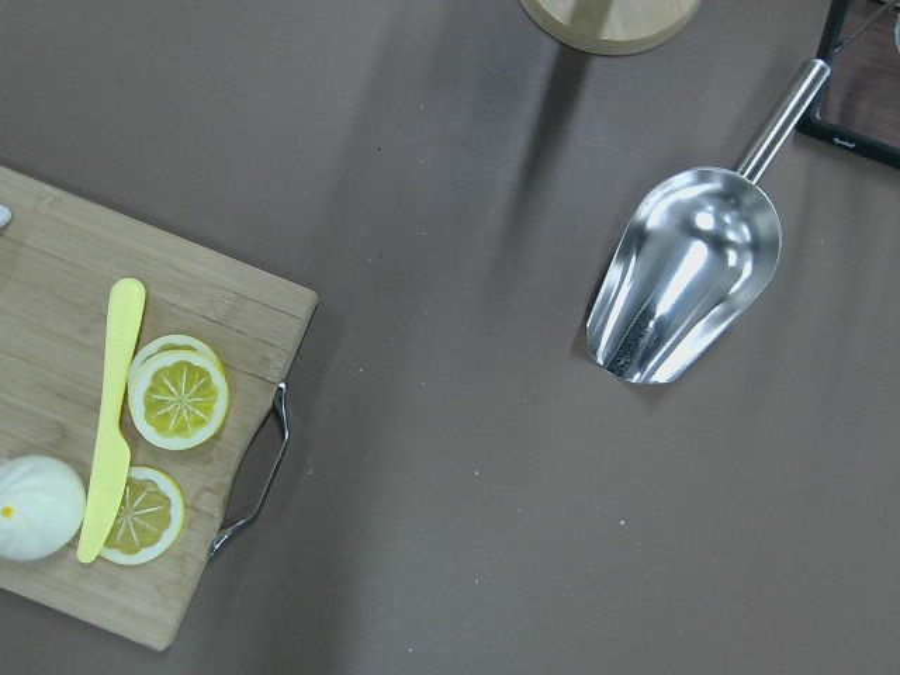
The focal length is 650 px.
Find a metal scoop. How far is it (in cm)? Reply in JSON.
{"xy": [695, 259], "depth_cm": 43.5}
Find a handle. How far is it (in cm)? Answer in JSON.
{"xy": [813, 71], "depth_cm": 41.7}
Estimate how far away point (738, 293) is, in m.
0.430
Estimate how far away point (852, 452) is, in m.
0.451
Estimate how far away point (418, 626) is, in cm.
42.0
